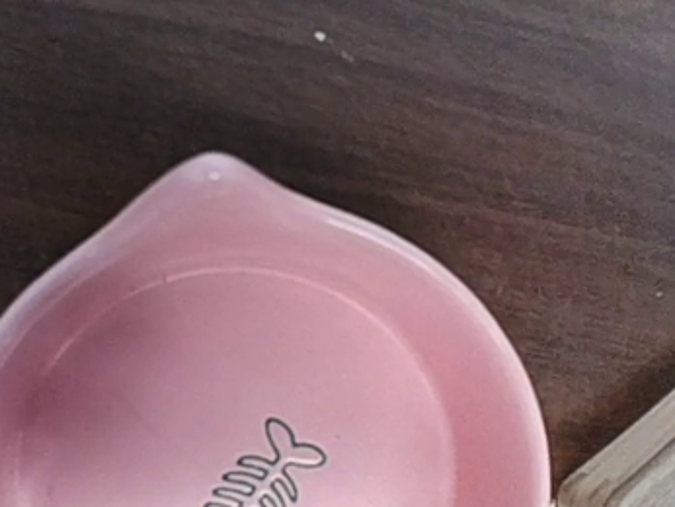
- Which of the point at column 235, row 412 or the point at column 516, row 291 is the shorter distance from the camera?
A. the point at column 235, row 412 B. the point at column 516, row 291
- A. the point at column 235, row 412
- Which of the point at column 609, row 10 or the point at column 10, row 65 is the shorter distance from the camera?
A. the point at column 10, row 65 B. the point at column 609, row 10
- A. the point at column 10, row 65
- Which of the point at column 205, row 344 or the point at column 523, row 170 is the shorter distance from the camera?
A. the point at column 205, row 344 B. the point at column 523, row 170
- A. the point at column 205, row 344
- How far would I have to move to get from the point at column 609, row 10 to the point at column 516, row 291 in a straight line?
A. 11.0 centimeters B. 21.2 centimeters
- A. 11.0 centimeters
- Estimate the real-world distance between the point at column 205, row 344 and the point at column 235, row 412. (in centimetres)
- 1.7 centimeters
